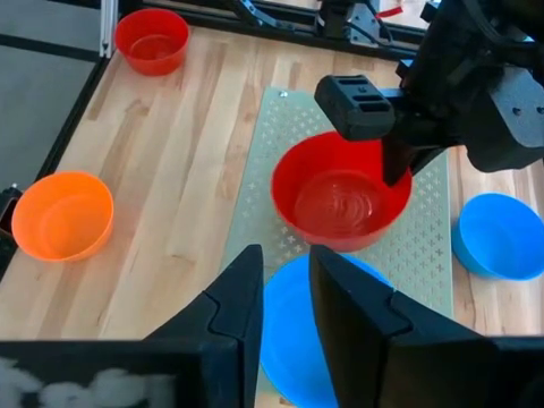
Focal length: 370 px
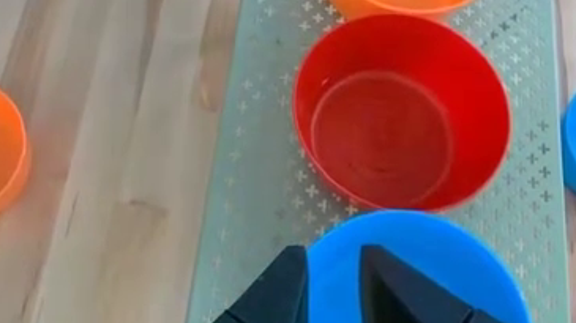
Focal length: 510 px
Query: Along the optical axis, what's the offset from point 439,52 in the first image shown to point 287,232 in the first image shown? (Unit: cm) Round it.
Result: By about 12 centimetres.
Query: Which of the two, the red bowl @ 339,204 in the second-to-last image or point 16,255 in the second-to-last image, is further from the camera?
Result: It's point 16,255 in the second-to-last image.
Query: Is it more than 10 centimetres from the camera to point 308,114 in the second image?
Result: yep
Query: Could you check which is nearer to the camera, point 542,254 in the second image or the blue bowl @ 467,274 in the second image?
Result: The blue bowl @ 467,274 in the second image is closer to the camera.
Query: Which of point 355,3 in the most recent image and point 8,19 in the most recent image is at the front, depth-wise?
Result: Point 355,3 in the most recent image, it seems.
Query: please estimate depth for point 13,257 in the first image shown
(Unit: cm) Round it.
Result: 45 centimetres from the camera.
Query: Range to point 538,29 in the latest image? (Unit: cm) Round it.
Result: About 36 centimetres.
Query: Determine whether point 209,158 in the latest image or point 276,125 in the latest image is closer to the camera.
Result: Should be point 276,125 in the latest image.
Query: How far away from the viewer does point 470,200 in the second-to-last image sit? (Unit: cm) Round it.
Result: Its depth is about 50 centimetres.
